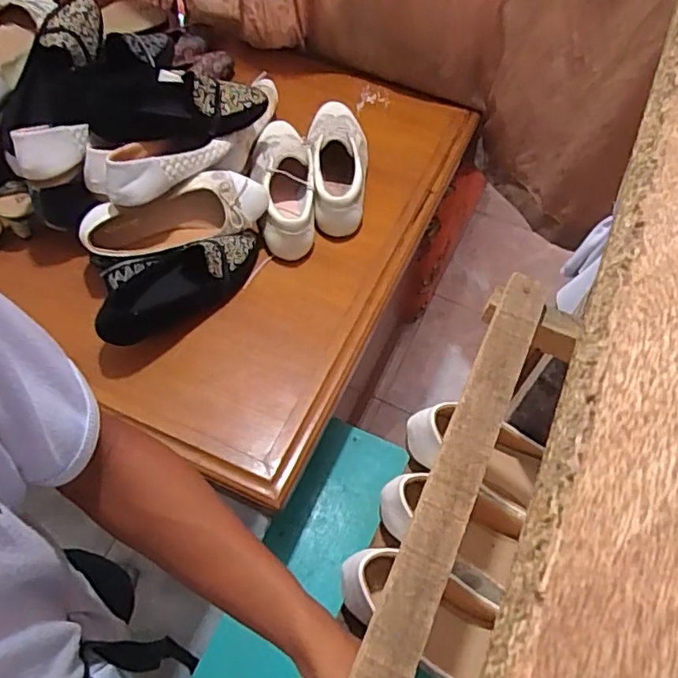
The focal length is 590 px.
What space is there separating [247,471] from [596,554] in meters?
0.600

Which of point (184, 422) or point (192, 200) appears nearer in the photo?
point (184, 422)

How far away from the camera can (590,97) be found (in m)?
0.867

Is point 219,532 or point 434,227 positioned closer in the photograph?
point 219,532

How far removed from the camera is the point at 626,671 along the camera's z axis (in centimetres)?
8.9

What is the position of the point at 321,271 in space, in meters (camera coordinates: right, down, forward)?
(-0.025, -0.095, 0.837)

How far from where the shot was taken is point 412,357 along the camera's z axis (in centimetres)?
167.8

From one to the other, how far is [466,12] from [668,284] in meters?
0.929

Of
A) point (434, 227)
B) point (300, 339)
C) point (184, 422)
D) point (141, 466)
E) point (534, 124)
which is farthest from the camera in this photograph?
point (434, 227)

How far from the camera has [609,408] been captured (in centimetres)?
11.1

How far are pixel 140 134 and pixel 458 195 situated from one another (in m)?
0.845

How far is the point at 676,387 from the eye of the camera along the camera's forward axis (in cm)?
11.4

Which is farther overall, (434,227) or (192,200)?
(434,227)

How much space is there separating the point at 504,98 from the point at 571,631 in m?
1.023

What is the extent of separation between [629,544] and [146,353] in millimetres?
675

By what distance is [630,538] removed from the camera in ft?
0.324

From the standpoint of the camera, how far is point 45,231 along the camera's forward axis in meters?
0.808

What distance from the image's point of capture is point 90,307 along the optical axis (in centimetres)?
83.5

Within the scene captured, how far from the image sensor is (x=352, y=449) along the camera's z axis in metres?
0.843

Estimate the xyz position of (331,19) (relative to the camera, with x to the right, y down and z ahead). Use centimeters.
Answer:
(-1.3, -54.5, 101.3)

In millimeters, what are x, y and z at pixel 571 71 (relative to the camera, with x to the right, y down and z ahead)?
(340, -391, 869)

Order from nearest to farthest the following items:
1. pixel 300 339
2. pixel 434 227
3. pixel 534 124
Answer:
1. pixel 300 339
2. pixel 534 124
3. pixel 434 227
